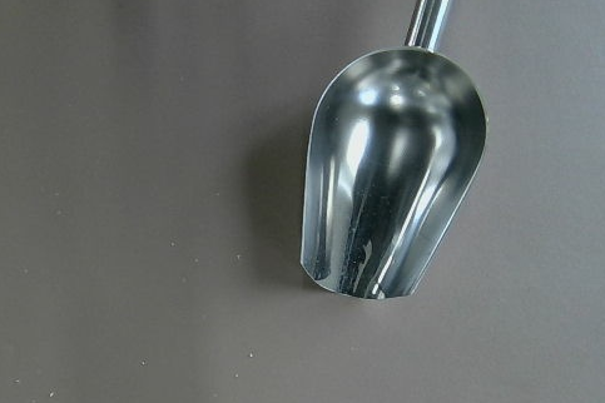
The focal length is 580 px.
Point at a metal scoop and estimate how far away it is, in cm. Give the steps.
Location: (398, 125)
Opposite edges: (374, 298), (416, 5)
Size in pixels = √((416 − 374)² + (298 − 5)²) = 296 px
Actual size ≈ 17.0 cm
Depth = focal length × actual size / size in pixels = 580 × 17.0 / 296 = 33.3 cm
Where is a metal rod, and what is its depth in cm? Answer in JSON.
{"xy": [432, 6], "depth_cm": 31.8}
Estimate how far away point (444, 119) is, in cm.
33.4
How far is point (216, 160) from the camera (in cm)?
37.2
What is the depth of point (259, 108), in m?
0.370
